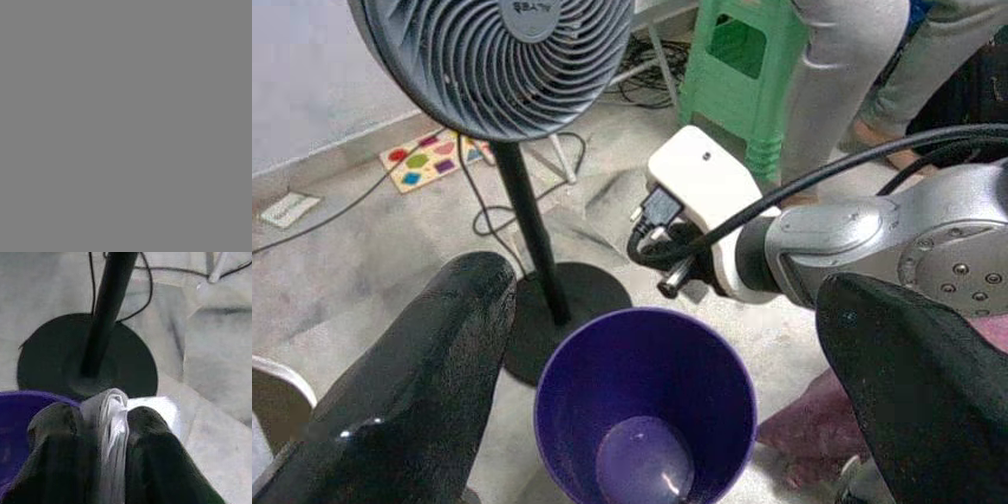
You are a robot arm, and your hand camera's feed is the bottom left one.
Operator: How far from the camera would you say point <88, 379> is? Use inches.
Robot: Around 28 inches
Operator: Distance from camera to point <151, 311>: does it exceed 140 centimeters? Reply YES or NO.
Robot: NO
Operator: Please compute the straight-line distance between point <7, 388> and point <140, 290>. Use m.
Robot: Around 0.40 meters
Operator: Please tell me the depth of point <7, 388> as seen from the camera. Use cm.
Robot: Around 69 centimeters
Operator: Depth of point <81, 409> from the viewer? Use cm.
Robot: Around 9 centimeters
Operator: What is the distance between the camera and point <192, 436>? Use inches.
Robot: Around 29 inches
